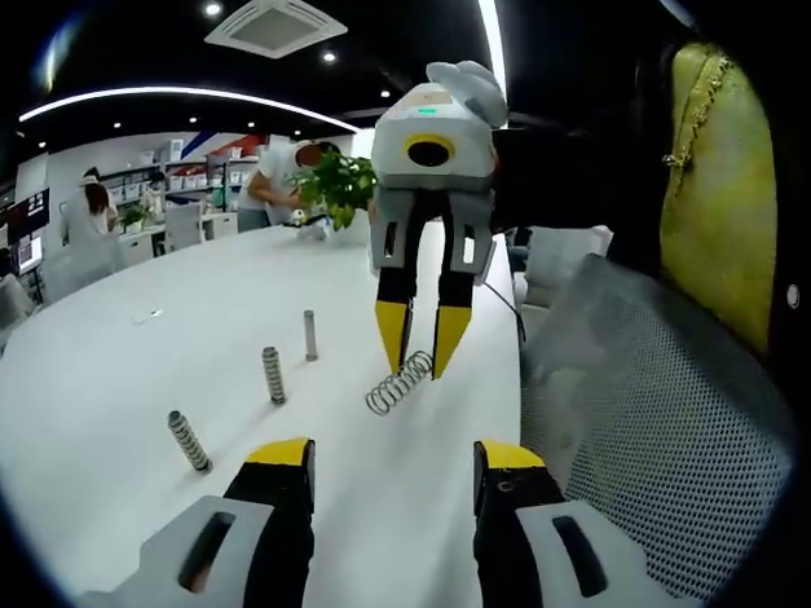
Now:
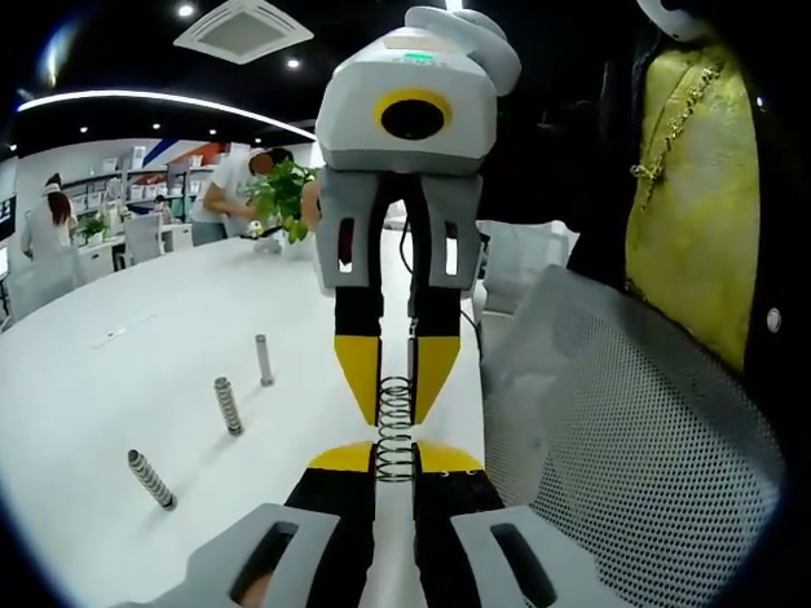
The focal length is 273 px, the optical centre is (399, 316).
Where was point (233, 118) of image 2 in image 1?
[272, 111]
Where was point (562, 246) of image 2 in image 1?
[601, 239]
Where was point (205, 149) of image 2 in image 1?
[244, 141]
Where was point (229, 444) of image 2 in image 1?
[271, 413]
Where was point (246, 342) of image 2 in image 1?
[293, 317]
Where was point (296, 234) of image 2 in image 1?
[341, 222]
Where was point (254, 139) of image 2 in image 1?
[293, 131]
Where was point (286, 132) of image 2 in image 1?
[327, 124]
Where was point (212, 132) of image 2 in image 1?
[251, 125]
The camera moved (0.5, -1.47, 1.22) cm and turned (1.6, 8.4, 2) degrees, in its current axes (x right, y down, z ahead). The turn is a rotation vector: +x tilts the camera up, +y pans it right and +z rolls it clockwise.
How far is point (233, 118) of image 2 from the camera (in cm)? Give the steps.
Same point in image 1: (272, 111)
Lens distortion: too large to triangulate
Depth by eye ≈ 337.1 cm
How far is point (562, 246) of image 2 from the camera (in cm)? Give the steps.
Same point in image 1: (601, 239)
Lens distortion: too large to triangulate
Depth by eye ≈ 130.0 cm
